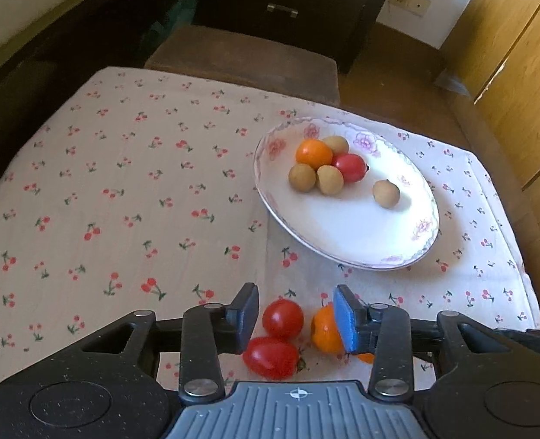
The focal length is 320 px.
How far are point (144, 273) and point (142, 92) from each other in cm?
23.7

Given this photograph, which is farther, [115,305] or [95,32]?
[95,32]

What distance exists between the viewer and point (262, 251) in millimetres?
259

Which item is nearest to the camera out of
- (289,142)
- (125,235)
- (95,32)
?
(125,235)

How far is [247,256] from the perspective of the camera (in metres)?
0.253

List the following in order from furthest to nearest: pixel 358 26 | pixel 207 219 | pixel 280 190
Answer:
pixel 358 26
pixel 280 190
pixel 207 219

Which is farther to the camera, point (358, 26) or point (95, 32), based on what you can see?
point (358, 26)

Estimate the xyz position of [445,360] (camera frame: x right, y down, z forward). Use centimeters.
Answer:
(4.6, 3.8, 7.1)

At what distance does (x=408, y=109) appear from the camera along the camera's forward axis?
981 millimetres

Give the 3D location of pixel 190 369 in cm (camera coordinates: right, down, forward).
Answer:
(-1.9, 3.5, 6.9)

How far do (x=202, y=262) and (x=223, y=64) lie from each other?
30.2cm

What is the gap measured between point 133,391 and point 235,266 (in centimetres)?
18.8

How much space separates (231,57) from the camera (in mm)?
427

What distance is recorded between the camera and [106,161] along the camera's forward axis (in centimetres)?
27.1

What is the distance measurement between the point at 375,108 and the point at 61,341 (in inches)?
38.31

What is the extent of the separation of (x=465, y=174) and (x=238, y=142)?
0.318 meters

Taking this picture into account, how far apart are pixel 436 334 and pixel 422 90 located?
1282mm

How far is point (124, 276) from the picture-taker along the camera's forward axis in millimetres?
215

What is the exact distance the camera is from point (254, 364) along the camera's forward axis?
188mm

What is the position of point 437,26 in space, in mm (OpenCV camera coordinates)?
(716, -857, 1097)

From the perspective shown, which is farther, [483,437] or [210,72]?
[210,72]

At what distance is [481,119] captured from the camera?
0.894m

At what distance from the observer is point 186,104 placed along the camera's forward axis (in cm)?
35.0
